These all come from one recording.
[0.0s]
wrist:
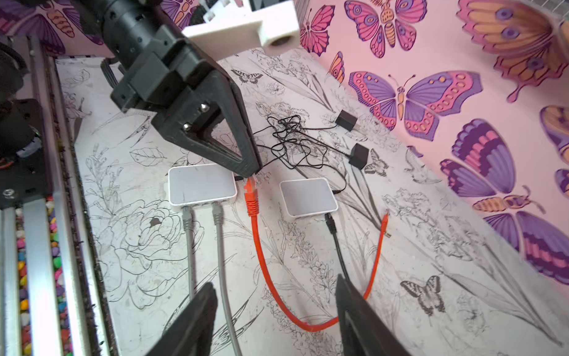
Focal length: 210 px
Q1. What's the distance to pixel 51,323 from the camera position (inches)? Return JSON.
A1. {"estimate_in": 8.7}

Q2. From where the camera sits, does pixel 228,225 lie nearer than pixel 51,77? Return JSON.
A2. {"estimate": true}

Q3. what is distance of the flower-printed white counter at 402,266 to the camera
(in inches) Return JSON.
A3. {"estimate_in": 15.3}

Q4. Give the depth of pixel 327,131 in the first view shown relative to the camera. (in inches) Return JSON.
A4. {"estimate_in": 21.4}

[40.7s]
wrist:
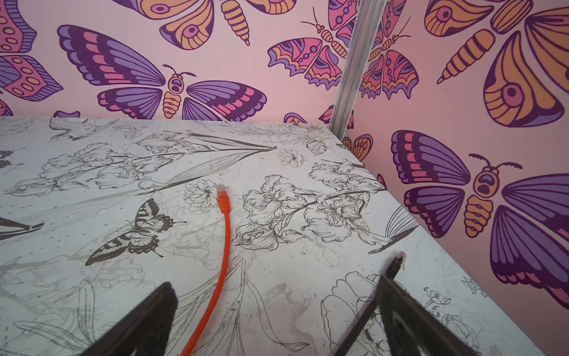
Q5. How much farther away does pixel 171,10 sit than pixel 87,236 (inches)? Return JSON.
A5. {"estimate_in": 5.9}

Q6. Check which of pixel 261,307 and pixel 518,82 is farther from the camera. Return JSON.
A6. {"estimate": "pixel 518,82"}

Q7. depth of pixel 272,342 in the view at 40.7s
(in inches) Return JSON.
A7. {"estimate_in": 6.7}

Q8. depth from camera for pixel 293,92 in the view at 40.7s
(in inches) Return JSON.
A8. {"estimate_in": 19.8}

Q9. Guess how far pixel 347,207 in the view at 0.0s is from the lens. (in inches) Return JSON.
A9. {"estimate_in": 16.8}

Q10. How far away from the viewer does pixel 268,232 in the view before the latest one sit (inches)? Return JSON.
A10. {"estimate_in": 13.8}

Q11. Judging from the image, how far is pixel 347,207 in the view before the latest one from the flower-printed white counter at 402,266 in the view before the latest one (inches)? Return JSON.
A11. {"estimate_in": 5.2}

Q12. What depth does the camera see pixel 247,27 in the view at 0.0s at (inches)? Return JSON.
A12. {"estimate_in": 6.1}

